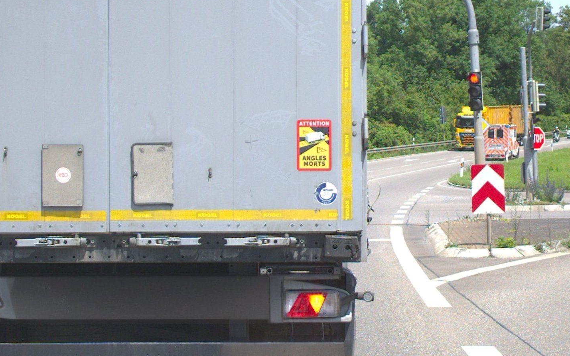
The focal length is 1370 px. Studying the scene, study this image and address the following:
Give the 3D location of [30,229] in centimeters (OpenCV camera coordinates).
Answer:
(-124, 25, 668)

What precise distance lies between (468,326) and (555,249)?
8822 mm

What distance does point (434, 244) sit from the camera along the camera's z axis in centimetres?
2361

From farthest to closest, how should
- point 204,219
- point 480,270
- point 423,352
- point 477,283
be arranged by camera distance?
1. point 480,270
2. point 477,283
3. point 423,352
4. point 204,219

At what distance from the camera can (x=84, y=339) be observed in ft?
25.6

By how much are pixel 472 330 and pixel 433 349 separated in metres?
1.49

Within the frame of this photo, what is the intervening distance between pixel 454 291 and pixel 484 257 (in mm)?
4690

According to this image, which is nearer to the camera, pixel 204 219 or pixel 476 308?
pixel 204 219

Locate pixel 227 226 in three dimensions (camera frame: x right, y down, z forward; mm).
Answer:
(-282, 236, 6666)

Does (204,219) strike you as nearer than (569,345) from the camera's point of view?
Yes

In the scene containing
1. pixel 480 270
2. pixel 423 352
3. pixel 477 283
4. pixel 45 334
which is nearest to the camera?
pixel 45 334

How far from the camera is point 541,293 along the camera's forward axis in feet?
50.4

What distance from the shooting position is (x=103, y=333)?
7693 mm

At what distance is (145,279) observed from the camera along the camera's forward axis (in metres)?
10.9

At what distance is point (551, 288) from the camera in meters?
15.9

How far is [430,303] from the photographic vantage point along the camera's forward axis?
46.7 feet

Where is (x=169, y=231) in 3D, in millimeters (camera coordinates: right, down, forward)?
(-575, 262, 6805)

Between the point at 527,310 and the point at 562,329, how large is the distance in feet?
4.82

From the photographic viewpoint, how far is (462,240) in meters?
22.7

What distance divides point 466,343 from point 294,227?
4.98m

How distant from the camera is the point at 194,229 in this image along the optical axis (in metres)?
6.63

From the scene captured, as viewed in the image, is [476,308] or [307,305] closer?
[307,305]

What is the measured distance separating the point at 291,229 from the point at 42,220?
1.23 m
